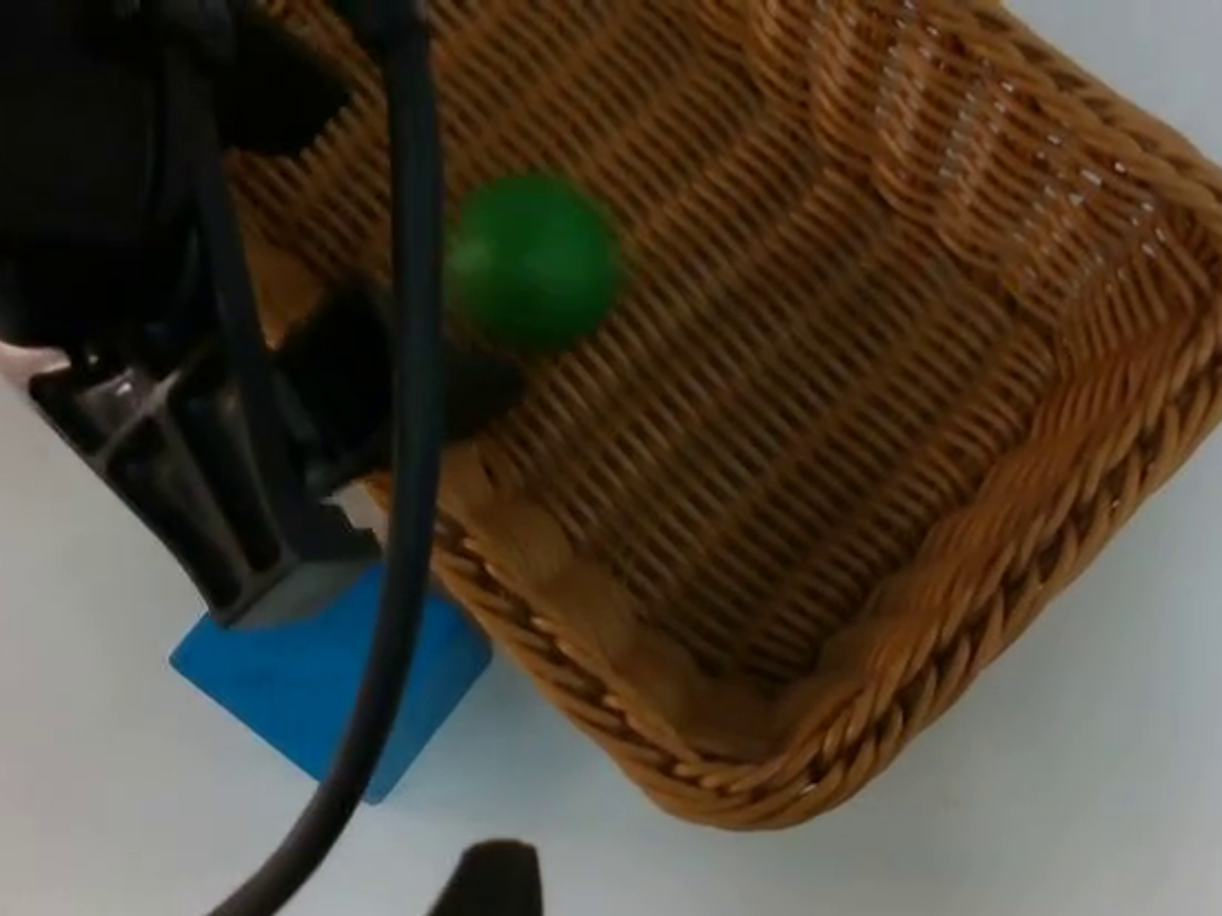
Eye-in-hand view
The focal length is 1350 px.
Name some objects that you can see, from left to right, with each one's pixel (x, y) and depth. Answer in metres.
- blue cube: [296, 684], 0.305 m
- green ball: [533, 262], 0.328 m

